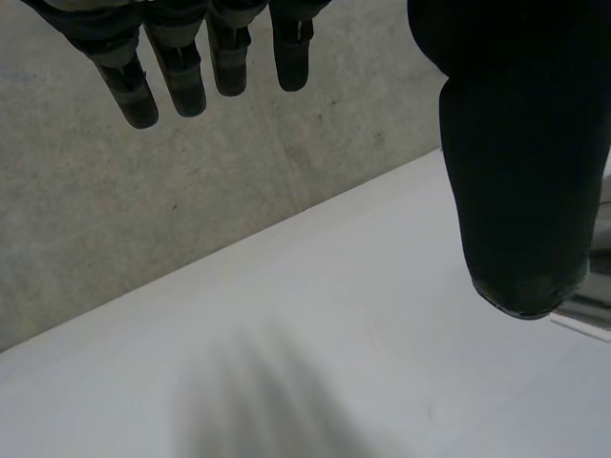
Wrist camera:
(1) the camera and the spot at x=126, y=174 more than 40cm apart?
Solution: yes
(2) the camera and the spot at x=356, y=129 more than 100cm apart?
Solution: no
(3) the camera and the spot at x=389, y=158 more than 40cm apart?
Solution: yes
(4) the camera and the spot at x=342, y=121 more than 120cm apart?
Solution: no
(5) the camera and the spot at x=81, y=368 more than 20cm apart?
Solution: yes
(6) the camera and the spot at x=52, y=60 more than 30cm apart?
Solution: yes
